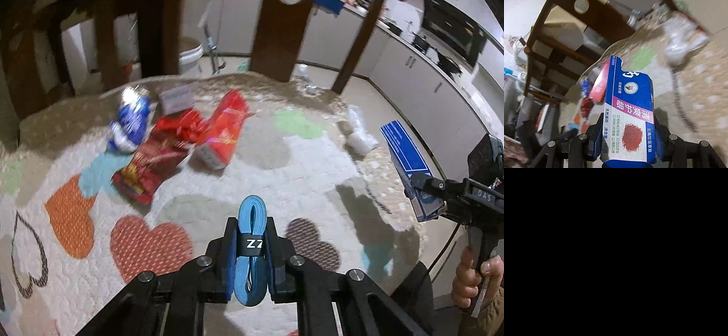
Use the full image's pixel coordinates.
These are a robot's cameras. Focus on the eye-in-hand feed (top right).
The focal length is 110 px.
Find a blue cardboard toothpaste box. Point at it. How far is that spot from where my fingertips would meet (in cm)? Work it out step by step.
Where the fingertips would meet: pixel (627, 117), depth ≈ 12.9 cm
Blue cardboard toothpaste box: pixel (629, 117), depth ≈ 9.9 cm
Forward = object depth - fingertip depth = 9.9 - 12.9 = -3.0 cm
Right of the fingertips ≈ 0.1 cm
Down from the fingertips ≈ -0.8 cm
Distance = √(forward² + right² + down²) = √((-3.0)² + 0.1² + (-0.8)²) = 3.1 cm
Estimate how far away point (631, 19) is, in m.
0.755
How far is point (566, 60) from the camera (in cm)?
42.0
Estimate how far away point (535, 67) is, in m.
0.424
